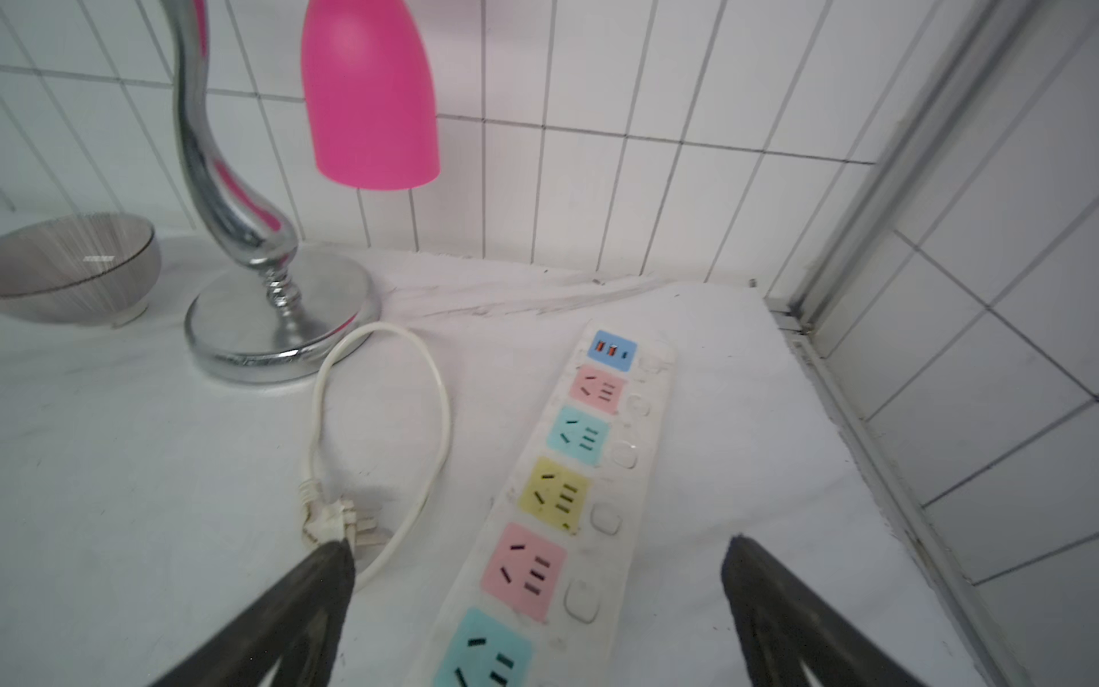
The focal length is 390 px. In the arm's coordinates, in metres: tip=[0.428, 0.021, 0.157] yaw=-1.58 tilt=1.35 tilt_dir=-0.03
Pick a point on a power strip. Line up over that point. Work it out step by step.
Power strip: pixel (528, 616)
Going straight down, the gripper lands at: (511, 679)
Gap right in the picture ≈ 0.007 m
Gap up in the picture ≈ 0.021 m
Picture right, in the arm's axes = (cos(yaw), sin(yaw)) = (cos(-1.58), sin(-1.58)) = (-0.009, -1.000)
Picture up, in the arm's axes = (-sin(yaw), cos(yaw)) = (1.000, -0.009)
Move = gap right × picture right + gap up × picture up = 0.007 × (-0.009, -1.000) + 0.021 × (1.000, -0.009) = (0.021, -0.007) m
New position = tip + move = (0.428, 0.021) + (0.021, -0.007) = (0.449, 0.014) m
Distance to move = √(0.021² + (-0.007)²) = 0.022 m
Lined up before moving (within 0.02 m)? 0.022 ≥ 0.02, so no
